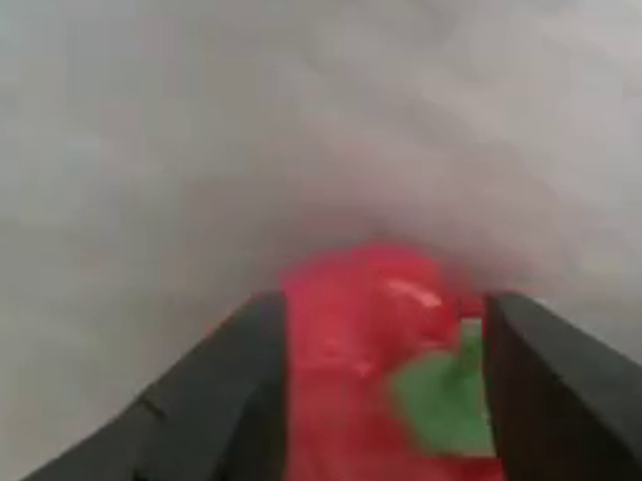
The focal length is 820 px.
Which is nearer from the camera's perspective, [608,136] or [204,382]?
[204,382]

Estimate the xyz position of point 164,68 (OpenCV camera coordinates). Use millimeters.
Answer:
(-30, -33, 156)

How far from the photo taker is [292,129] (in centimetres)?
16.3

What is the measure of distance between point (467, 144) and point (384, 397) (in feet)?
0.181

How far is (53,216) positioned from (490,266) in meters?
0.096

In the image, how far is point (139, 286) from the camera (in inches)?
7.31

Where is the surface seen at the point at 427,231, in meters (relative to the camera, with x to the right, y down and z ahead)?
(0.023, -0.002, 0.177)

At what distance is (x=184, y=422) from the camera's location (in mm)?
71

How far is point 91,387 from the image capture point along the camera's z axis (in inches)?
8.01

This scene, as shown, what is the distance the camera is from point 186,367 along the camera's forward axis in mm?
83

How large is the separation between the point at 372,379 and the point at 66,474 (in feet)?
0.280

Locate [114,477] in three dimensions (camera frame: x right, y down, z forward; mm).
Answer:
(-15, 18, 62)

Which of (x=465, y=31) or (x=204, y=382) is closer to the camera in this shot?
(x=204, y=382)

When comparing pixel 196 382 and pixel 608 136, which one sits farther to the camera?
pixel 608 136

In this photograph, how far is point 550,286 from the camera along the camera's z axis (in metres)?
0.185

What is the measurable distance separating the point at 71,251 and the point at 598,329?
12.1 centimetres

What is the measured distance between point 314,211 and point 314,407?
49 mm

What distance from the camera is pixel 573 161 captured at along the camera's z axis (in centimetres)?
16.8

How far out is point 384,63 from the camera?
0.156 meters

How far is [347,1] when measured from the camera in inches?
5.85
